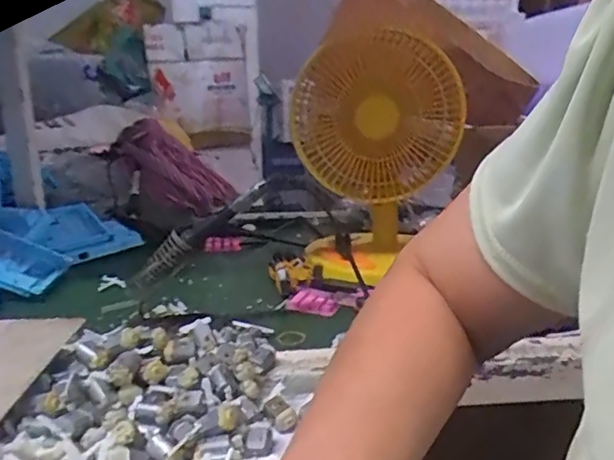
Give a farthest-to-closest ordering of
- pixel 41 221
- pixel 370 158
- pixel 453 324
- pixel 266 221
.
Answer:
pixel 266 221 > pixel 41 221 > pixel 370 158 > pixel 453 324

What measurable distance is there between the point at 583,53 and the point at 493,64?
58.67 inches

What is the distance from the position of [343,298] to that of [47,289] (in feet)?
1.265

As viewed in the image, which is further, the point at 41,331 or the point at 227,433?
the point at 41,331

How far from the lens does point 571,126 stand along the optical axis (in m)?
0.254

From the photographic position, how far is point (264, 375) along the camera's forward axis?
1.726 feet

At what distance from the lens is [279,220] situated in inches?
41.38

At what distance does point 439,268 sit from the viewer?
36.3 centimetres

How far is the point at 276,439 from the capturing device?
17.90 inches

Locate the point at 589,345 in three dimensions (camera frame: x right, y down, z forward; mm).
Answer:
(112, 46, 227)

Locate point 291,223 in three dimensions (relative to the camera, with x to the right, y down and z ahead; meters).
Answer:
(-0.028, -0.012, 1.037)

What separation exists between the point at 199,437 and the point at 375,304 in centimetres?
18.2

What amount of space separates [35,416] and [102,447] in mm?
77

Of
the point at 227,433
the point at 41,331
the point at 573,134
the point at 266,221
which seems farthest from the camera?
the point at 266,221

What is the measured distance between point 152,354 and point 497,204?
0.325 metres

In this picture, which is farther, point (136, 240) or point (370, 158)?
point (136, 240)

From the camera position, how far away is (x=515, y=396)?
55.1cm

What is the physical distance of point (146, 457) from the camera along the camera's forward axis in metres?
0.430

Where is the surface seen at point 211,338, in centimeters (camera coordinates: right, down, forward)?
(-9.4, 10.7, 56.6)

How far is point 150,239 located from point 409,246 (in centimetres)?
64.7

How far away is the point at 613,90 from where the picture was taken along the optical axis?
0.246 m

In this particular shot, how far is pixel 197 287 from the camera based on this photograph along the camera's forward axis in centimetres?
76.8

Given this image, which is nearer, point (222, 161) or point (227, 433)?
point (227, 433)
